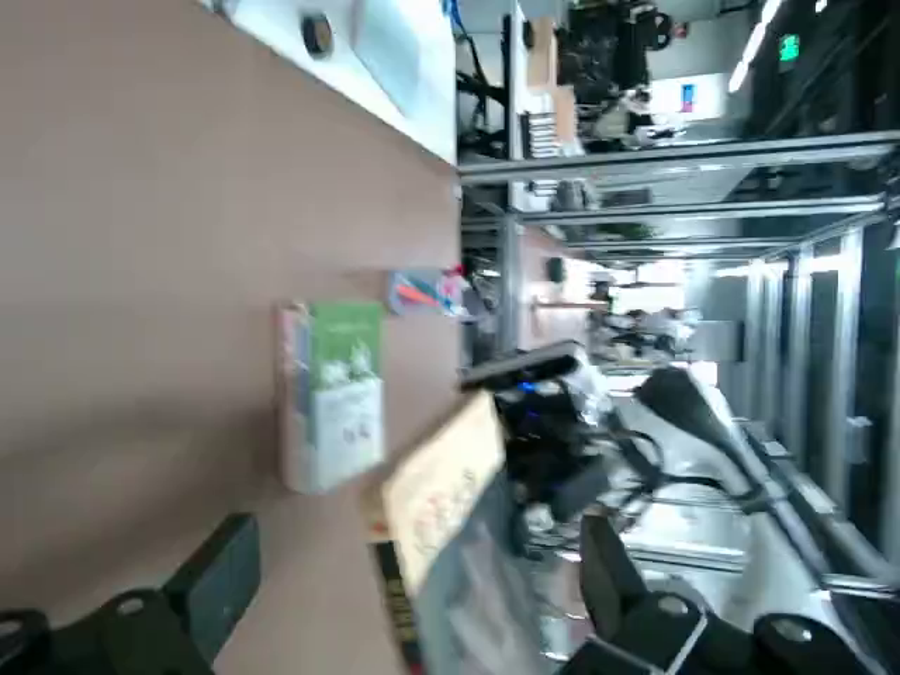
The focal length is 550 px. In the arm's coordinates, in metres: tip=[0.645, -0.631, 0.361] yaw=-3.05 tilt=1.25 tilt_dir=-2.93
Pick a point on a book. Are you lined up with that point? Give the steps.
Book: at (450, 549)
Going straight down, the gripper lands: left of the picture
Offset right in the picture ~ 0.138 m
Offset up in the picture ~ -0.065 m
Picture right, in the arm's axes = (cos(yaw), sin(yaw)) = (cos(-3.05), sin(-3.05)) = (-0.996, -0.091)
Picture up, in the arm's axes = (-sin(yaw), cos(yaw)) = (0.091, -0.996)
Move = offset right * picture right + offset up * picture up = 0.138 * (-0.996, -0.091) + (-0.065) * (0.091, -0.996) = (-0.143, 0.052) m
New position = tip + move = (0.645, -0.631) + (-0.143, 0.052) = (0.502, -0.579) m
Distance to move = sqrt((-0.143)**2 + 0.052**2) = 0.152 m
Lined up (within 0.02 m)? 0.152 >= 0.02, so no
